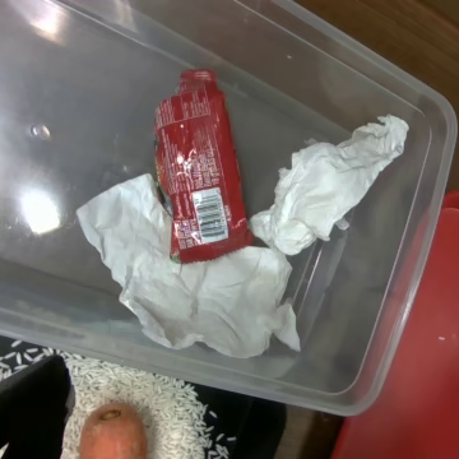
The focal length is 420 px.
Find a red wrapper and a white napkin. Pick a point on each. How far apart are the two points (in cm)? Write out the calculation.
Red wrapper: at (195, 161), depth ~ 24.9 cm
White napkin: at (207, 301), depth ~ 26.0 cm
Offset in the image plane ~ 8.6 cm
Depth offset = 26.0 - 24.9 = 1.1 cm
Straight-line distance = sqrt(offset in the image plane**2 + depth offset**2) = sqrt(8.6**2 + 1.1**2) = 8.7 cm
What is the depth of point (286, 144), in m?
0.31
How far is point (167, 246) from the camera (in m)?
0.25
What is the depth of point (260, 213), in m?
0.29
